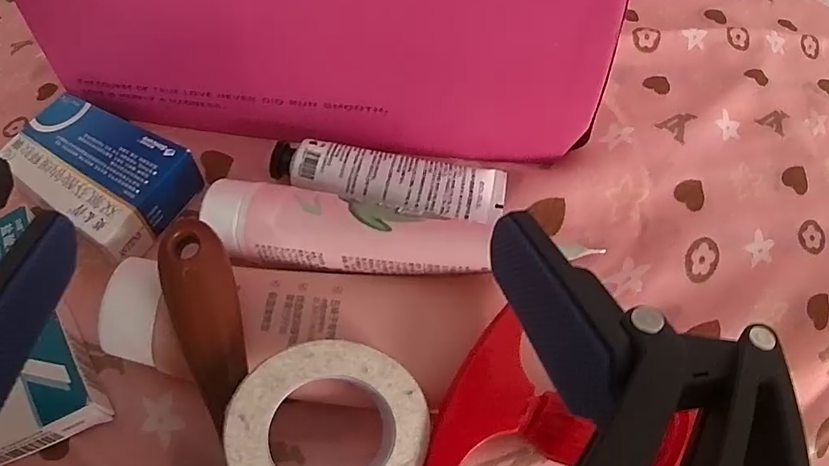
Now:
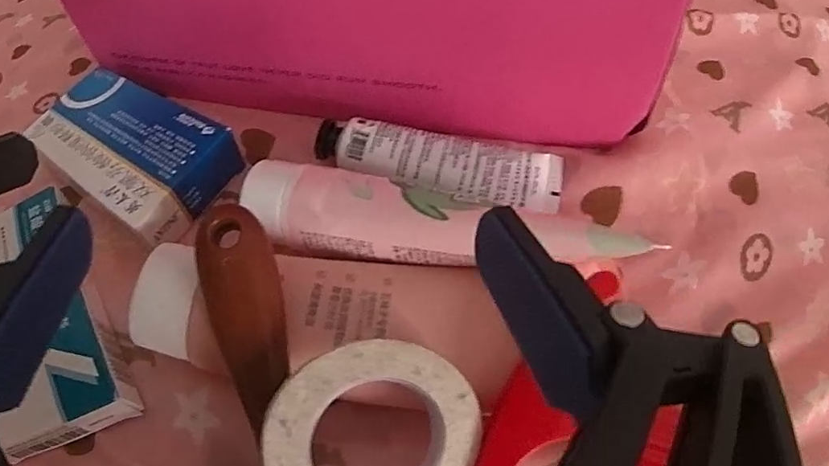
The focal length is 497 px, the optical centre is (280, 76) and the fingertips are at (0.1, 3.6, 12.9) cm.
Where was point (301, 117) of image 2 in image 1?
[256, 139]
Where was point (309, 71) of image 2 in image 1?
[263, 96]
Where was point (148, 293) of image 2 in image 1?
[115, 305]
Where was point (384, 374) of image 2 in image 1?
[333, 372]
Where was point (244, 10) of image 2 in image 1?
[203, 39]
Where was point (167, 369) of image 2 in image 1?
[135, 376]
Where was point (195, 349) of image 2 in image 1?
[161, 356]
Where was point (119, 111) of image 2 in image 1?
[85, 134]
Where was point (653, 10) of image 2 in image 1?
[589, 35]
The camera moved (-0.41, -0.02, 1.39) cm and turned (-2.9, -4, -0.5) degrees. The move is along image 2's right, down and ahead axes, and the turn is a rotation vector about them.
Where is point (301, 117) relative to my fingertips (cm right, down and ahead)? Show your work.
In image 1: (256, 139)
Lens distortion: too large to triangulate
Depth by eye ≈ 23.9 cm
Right of the camera = (x - centre x) · depth / focal length = (301 - 280) · 23.9 / 497 = 1.0 cm
Down from the camera = (y - centre y) · depth / focal length = (117 - 76) · 23.9 / 497 = 2.0 cm
From the fingertips = (right, down, depth) - fingertips = (1.0, 2.0, 23.9) - (0.1, 3.6, 12.9) = (0.9, -1.6, 11.0) cm
Between the fingers? no
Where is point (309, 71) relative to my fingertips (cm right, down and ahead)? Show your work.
In image 1: (263, 96)
Lens distortion: small
Without the rotation = (263, 96) rotated by (2.9, 4, 0.5) degrees = (298, 71)
Parallax in x = 298 - 309 = -11 px
Pixels from centre = 298 - 280 = 18 px
Depth = (focal length · move right - pixels from centre · move ahead) / parallax = (497 · (-0.41) - 18 · 1.39) / (-11) = (-203.77 - 25.02) / (-11) = -228.79 / (-11) = 20.8 cm
Right of the camera = (x - centre x) · depth / focal length = (309 - 280) · 20.8 / 497 = 1.2 cm
Down from the camera = (y - centre y) · depth / focal length = (71 - 76) · 20.8 / 497 = -0.2 cm
From the fingertips = (right, down, depth) - fingertips = (1.2, -0.2, 20.8) - (0.1, 3.6, 12.9) = (1.1, -3.8, 7.9) cm
Between the fingers? no
